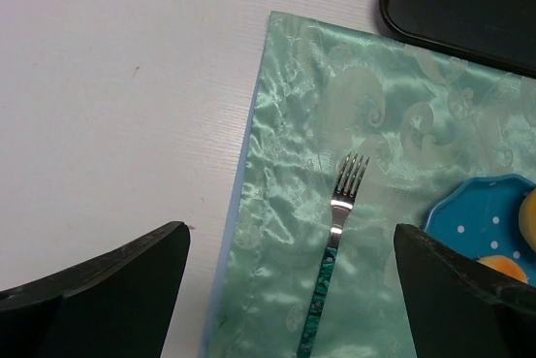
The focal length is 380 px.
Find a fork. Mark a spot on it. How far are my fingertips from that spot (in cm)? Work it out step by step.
Where the fingertips would meet: pixel (289, 232), depth ≈ 14.9 cm
Fork: pixel (322, 286), depth ≈ 38.5 cm
Ahead = object depth - fingertip depth = 38.5 - 14.9 = 23.6 cm
Right of the fingertips ≈ 2.5 cm
Down from the fingertips ≈ 8.1 cm
Total distance = √(ahead² + right² + down²) = √(23.6² + 2.5² + 8.1²) = 25.1 cm
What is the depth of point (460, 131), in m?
0.415
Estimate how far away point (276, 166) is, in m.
0.390
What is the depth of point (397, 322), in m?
0.396
